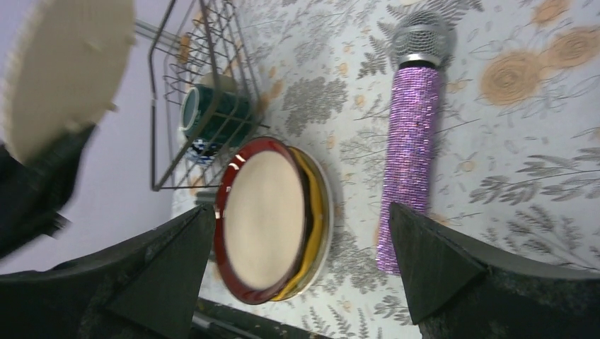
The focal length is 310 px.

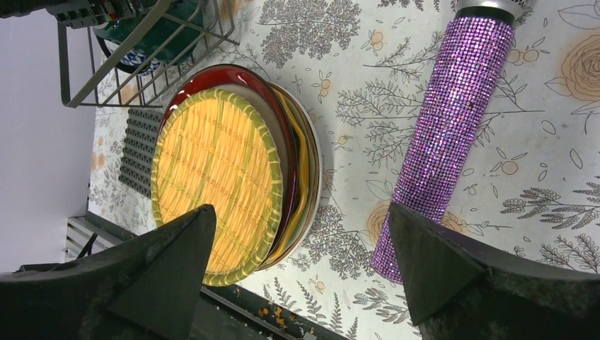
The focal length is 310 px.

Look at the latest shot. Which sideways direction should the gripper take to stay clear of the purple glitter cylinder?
left

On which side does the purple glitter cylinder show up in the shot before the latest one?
right

